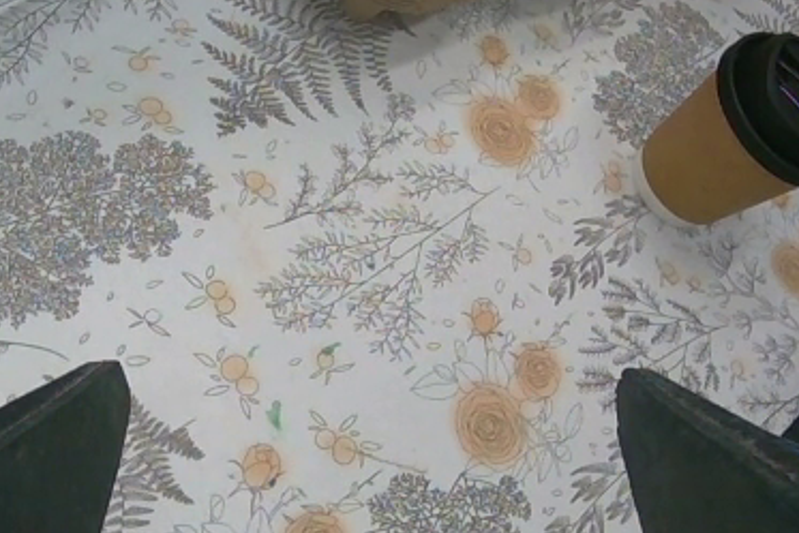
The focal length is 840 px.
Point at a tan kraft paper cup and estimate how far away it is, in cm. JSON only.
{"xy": [720, 157], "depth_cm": 44.1}
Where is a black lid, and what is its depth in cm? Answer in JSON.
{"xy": [791, 105], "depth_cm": 41.7}
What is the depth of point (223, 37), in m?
0.430
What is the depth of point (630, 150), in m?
0.518
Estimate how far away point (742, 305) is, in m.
0.507
